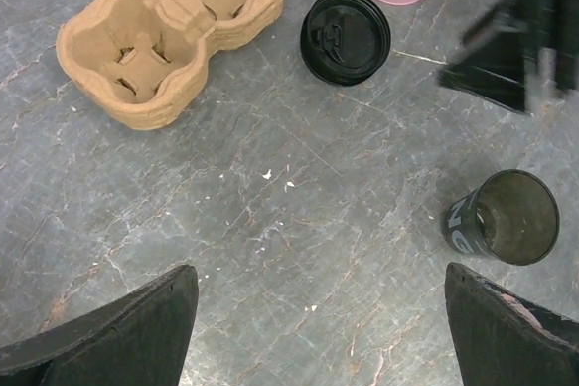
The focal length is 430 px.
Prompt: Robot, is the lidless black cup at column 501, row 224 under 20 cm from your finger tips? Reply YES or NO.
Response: NO

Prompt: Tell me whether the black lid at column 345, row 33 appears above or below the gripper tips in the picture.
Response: above

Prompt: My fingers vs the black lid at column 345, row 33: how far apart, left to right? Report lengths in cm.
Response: 2.6 cm right

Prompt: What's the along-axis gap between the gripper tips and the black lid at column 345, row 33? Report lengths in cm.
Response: 35.6 cm

